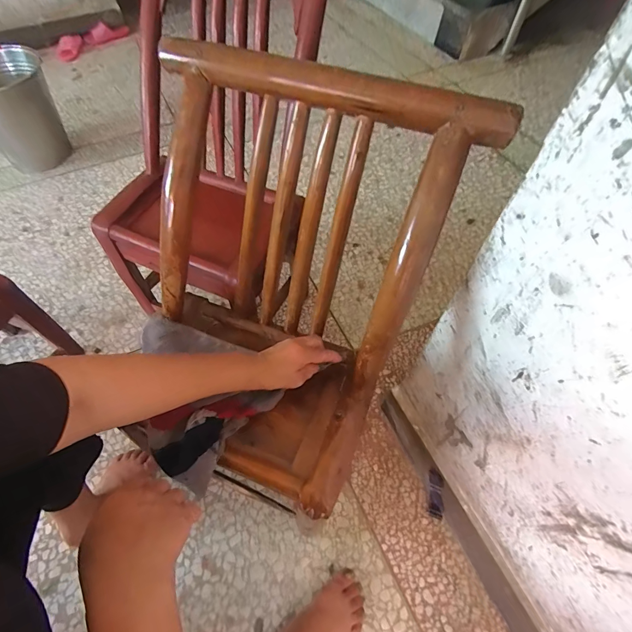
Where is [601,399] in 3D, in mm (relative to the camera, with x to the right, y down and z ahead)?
(266, 82, 359)

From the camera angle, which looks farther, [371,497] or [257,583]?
[371,497]

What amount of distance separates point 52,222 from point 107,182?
0.257 metres

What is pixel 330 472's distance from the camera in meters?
0.469

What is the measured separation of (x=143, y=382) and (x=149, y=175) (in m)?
0.597

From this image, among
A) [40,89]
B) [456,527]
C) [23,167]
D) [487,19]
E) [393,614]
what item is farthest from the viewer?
[487,19]

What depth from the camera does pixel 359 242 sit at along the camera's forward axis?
1.168m

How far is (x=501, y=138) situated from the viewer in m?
0.382

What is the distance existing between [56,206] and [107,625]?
4.567 feet

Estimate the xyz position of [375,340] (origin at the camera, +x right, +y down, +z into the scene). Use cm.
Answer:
(7.3, 3.4, 46.4)

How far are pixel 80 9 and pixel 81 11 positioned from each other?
0.013 metres

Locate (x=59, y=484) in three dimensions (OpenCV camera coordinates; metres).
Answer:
(-0.382, 0.251, 0.469)

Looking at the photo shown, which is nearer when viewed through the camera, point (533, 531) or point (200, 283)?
point (533, 531)

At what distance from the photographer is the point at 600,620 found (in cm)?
44.1

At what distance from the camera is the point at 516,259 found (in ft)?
1.312

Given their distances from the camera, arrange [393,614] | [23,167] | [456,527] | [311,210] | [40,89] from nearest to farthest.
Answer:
[311,210] → [393,614] → [456,527] → [40,89] → [23,167]

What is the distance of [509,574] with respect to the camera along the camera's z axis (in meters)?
0.587

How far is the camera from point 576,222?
13.24 inches

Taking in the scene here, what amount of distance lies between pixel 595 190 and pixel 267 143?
344 mm

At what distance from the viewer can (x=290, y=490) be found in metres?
0.458

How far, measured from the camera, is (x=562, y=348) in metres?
0.381

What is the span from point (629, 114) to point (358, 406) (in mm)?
385
